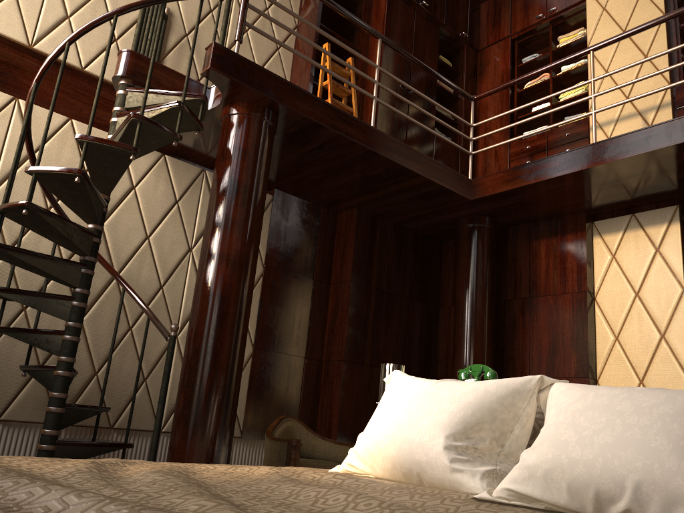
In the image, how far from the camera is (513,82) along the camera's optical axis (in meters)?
4.40

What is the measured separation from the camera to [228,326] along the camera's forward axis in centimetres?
300

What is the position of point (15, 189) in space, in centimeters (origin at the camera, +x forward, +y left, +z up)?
(331, 183, 38)

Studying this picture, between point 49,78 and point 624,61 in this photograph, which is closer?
point 49,78

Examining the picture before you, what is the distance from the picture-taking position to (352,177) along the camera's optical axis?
4.18 metres

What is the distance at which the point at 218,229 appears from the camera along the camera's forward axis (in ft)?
10.3

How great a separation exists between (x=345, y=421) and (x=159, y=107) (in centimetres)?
253

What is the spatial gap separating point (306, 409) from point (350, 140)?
2014mm

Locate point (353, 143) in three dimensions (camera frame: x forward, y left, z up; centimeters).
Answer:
(368, -7, 70)

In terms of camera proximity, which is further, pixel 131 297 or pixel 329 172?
pixel 329 172

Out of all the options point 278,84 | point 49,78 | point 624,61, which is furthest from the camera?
point 624,61

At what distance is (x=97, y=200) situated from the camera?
2.92m

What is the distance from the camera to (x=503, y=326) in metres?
4.67

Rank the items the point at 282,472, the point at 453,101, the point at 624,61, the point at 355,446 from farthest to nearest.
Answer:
1. the point at 453,101
2. the point at 624,61
3. the point at 355,446
4. the point at 282,472

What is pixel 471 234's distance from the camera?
4.66m

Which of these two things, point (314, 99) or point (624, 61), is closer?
point (314, 99)

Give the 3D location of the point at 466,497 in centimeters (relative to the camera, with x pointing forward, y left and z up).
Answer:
(120, -25, -49)

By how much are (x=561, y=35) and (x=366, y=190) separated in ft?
8.55

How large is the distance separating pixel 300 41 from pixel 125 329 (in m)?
2.71

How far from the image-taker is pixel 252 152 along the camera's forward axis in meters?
3.26

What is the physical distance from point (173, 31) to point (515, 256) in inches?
121

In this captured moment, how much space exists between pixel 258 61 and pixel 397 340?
96.9 inches

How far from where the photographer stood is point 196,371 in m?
2.92
